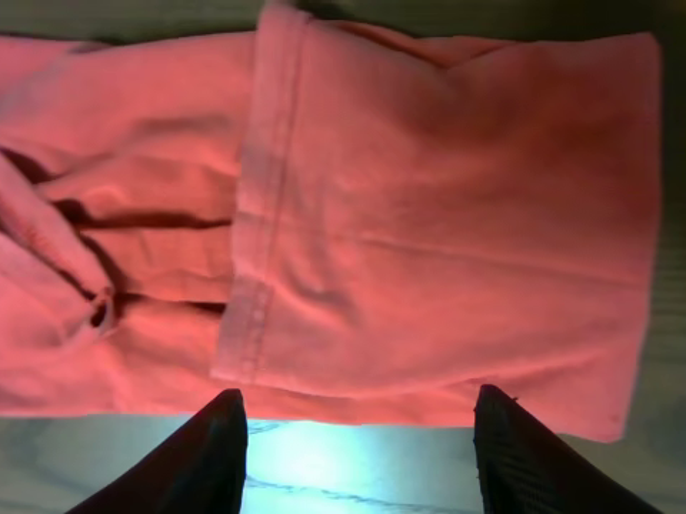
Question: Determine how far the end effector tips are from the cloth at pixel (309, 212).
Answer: 132 mm

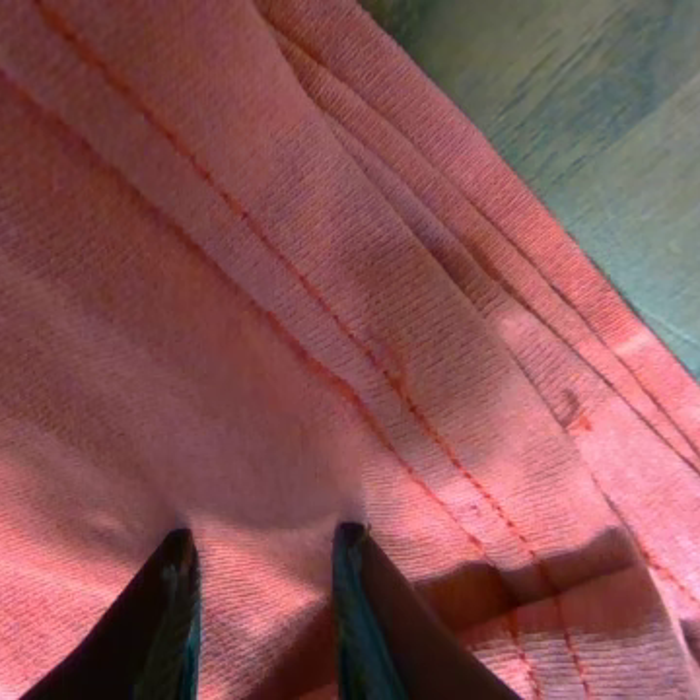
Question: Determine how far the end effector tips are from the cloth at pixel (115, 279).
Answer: 51 mm

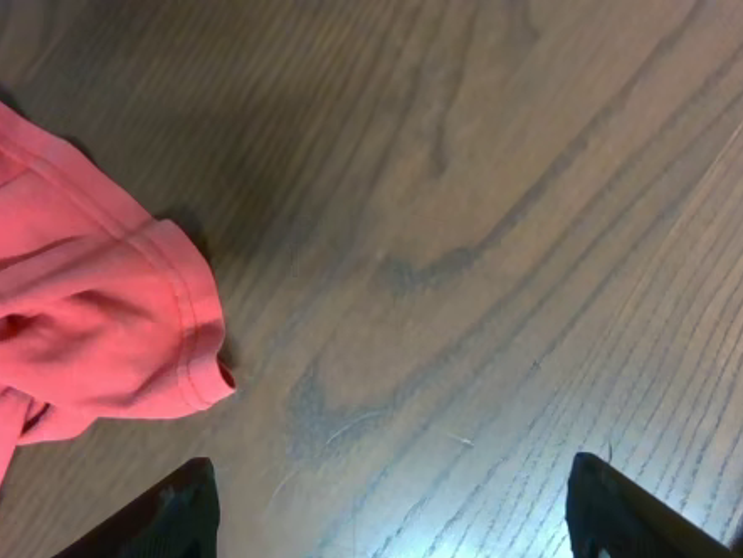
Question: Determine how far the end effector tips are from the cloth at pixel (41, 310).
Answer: 194 mm

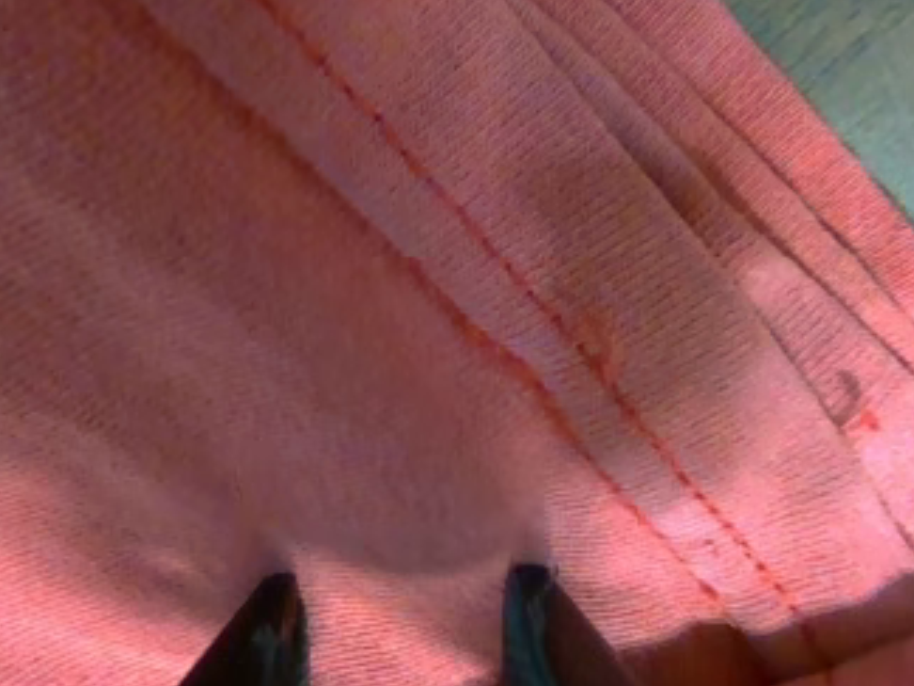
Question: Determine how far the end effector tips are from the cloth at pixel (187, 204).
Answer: 51 mm

